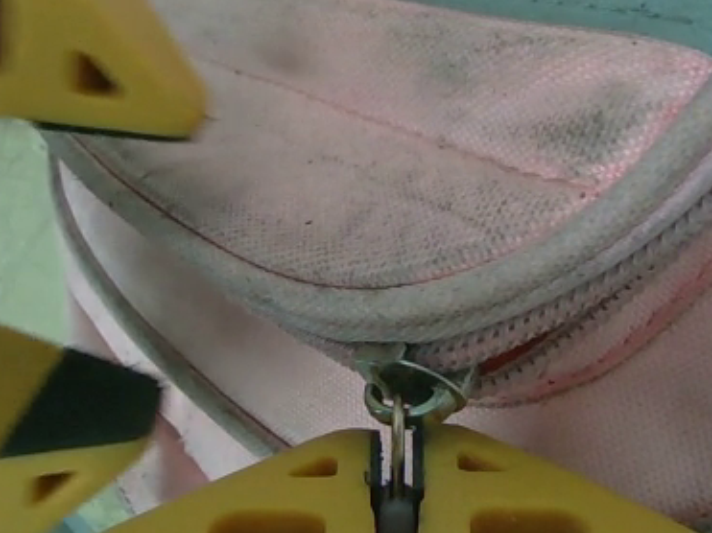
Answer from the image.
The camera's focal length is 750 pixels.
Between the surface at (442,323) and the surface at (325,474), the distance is 2.3 centimeters.
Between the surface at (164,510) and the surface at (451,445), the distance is 3.1 centimeters.
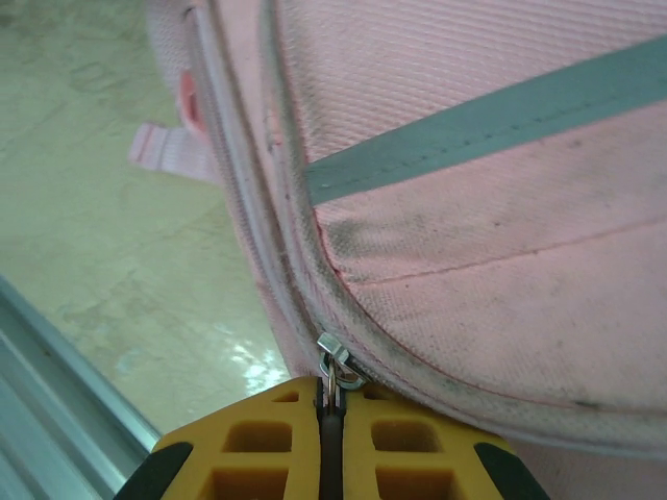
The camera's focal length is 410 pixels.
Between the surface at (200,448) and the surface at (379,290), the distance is 5.0 centimeters.
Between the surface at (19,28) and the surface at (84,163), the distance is 13.9 centimeters.
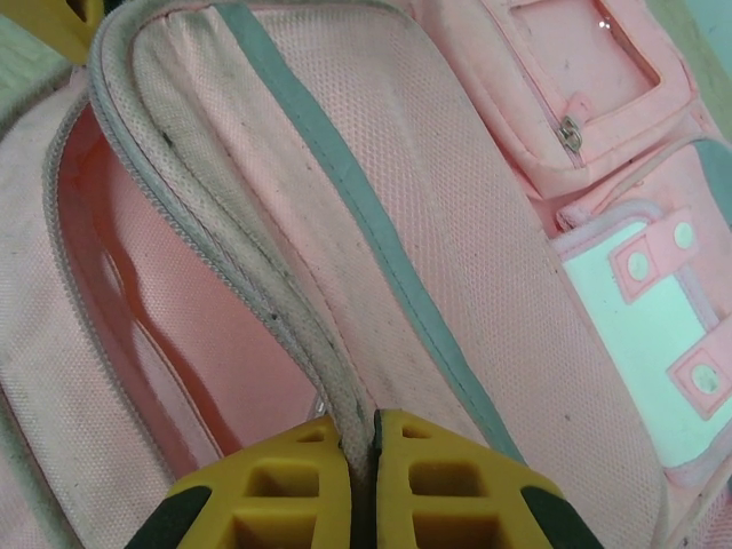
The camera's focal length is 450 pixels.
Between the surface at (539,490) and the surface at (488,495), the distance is 0.7 centimeters.
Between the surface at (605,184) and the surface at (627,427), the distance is 10.4 centimeters.
